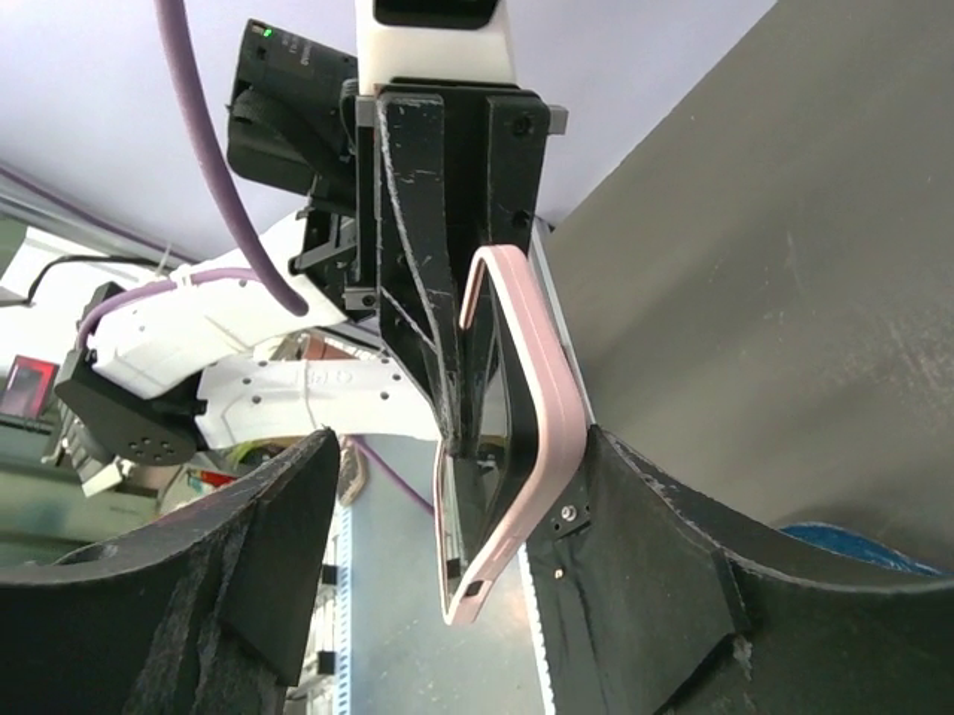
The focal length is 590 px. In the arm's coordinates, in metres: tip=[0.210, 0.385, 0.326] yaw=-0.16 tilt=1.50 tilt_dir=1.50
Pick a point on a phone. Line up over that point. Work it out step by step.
Phone: at (479, 539)
Spot straight below the gripper: (907, 600)
Error right in the image ≈ -0.030 m
Error up in the image ≈ -0.012 m, after correcting for the viewing angle (in raw pixels, the point is above the landing spot)
Image right, in the arm's axes = (cos(yaw), sin(yaw)) = (cos(-0.16), sin(-0.16)) = (0.987, -0.159)
Image up, in the arm's axes = (-sin(yaw), cos(yaw)) = (0.159, 0.987)
Move = error right · image right + error up · image up = -0.030 · (0.987, -0.159) + (-0.012) · (0.159, 0.987) = (-0.032, -0.007) m
Goal = tip + move = (0.210, 0.385) + (-0.032, -0.007) = (0.178, 0.378) m
Distance to move = √((-0.032)² + (-0.007)²) = 0.033 m
Lined up before the move (within 0.02 m)? 0.033 ≥ 0.02, so no
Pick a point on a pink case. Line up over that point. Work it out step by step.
Pink case: at (561, 413)
Spot straight below the gripper: (907, 600)
Error right in the image ≈ 0.030 m, after correcting for the viewing angle (in raw pixels, the point is left of the landing spot)
Error up in the image ≈ -0.003 m
Image right, in the arm's axes = (cos(yaw), sin(yaw)) = (cos(-0.16), sin(-0.16)) = (0.987, -0.159)
Image up, in the arm's axes = (-sin(yaw), cos(yaw)) = (0.159, 0.987)
Move = error right · image right + error up · image up = 0.030 · (0.987, -0.159) + (-0.003) · (0.159, 0.987) = (0.029, -0.008) m
Goal = tip + move = (0.210, 0.385) + (0.029, -0.008) = (0.239, 0.377) m
Distance to move = √(0.029² + (-0.008)²) = 0.030 m
Lined up before the move (within 0.02 m)? 0.030 ≥ 0.02, so no
